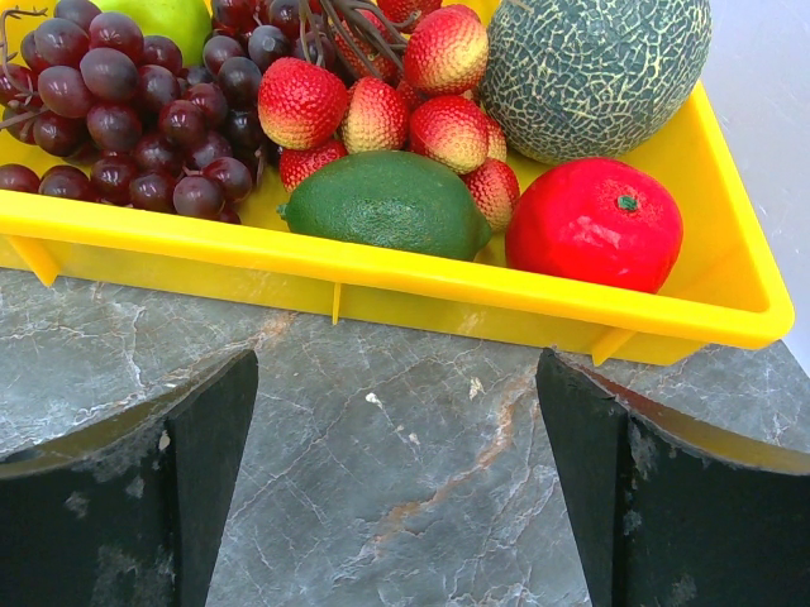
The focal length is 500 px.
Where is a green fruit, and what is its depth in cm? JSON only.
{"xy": [386, 204], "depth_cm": 19.8}
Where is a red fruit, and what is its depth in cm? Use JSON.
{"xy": [595, 221], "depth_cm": 20.2}
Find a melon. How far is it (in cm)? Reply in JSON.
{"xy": [589, 70], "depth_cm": 22.9}
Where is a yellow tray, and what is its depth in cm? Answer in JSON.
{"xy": [381, 271], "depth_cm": 17.9}
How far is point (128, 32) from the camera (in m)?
0.208
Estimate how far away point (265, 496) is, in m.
0.191
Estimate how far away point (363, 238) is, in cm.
19.8
